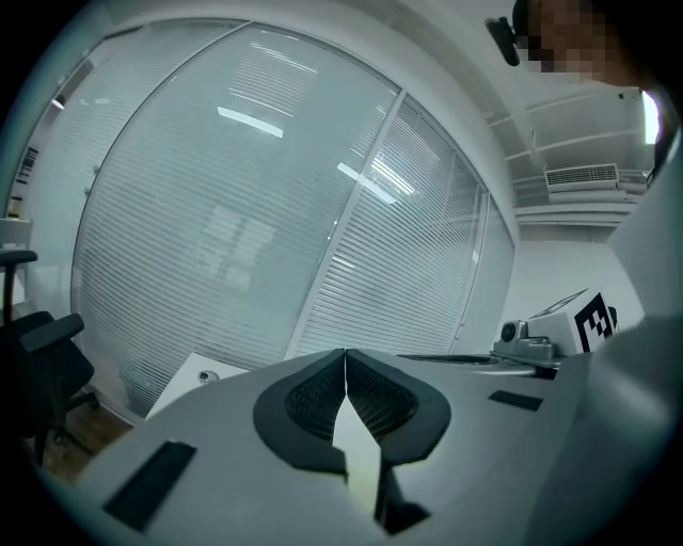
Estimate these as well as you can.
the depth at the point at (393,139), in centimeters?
65.2
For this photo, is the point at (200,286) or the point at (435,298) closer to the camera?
point at (200,286)
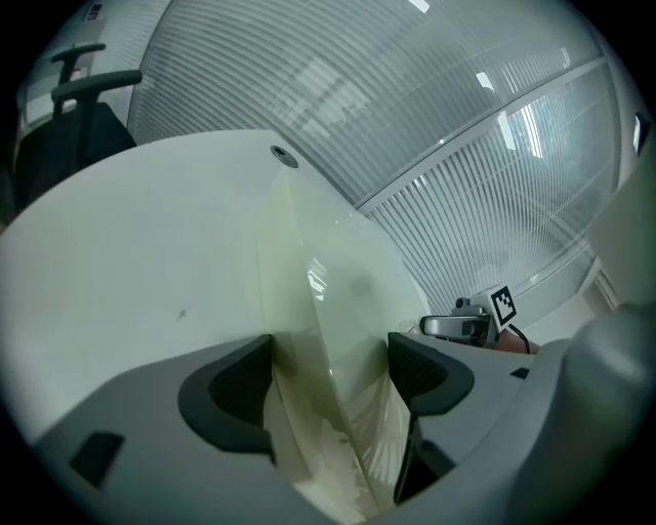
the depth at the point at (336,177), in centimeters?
41.3
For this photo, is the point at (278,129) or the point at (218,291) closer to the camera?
point at (218,291)
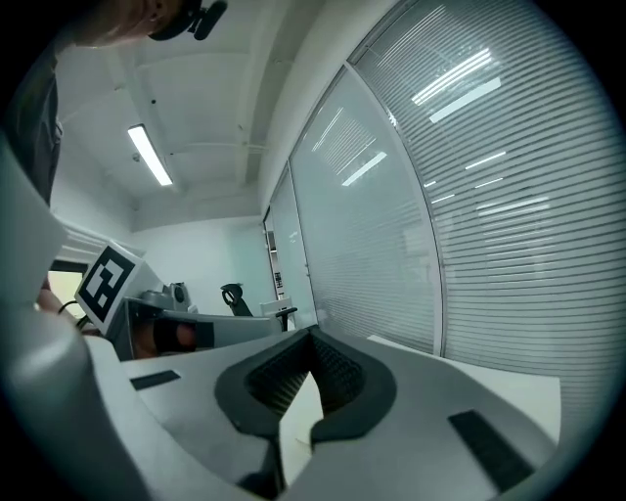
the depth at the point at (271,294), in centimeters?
306.5
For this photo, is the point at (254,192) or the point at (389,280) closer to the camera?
point at (389,280)
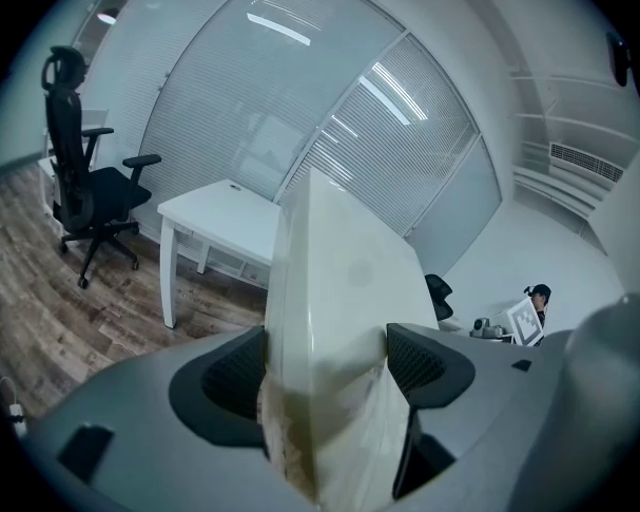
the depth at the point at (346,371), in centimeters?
6.9
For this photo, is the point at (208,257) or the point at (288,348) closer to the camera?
point at (288,348)
